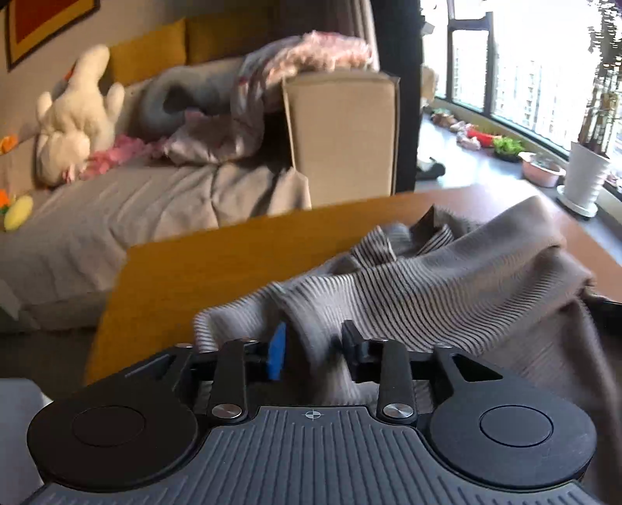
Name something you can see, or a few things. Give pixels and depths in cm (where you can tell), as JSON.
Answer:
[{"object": "wooden table", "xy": [218, 272], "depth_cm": 26.5}, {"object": "grey sofa", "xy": [117, 216], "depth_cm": 58.2}, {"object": "white plush toy", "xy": [74, 121]}, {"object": "beige armrest", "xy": [342, 131], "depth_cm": 56.3}, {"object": "white pot", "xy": [584, 175]}]

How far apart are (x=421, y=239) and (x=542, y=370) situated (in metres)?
0.160

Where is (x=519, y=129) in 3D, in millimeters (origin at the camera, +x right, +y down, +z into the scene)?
(1799, -1115, 1837)

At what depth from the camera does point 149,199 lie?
1.992 feet

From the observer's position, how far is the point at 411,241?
0.255m

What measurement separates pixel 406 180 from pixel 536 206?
44.94 inches

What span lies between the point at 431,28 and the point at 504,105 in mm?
1431

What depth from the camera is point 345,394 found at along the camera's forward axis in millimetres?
129

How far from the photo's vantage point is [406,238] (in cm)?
25.8

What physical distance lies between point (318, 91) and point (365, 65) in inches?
7.43

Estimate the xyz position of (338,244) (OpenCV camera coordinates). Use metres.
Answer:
(0.027, -0.014, 0.282)

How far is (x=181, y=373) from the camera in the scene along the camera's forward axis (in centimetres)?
7.5

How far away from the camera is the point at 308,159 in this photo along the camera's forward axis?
1.943 feet

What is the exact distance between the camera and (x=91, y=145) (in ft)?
2.675

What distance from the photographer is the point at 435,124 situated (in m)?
2.605

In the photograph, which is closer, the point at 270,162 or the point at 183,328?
the point at 183,328

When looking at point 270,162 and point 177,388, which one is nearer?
point 177,388
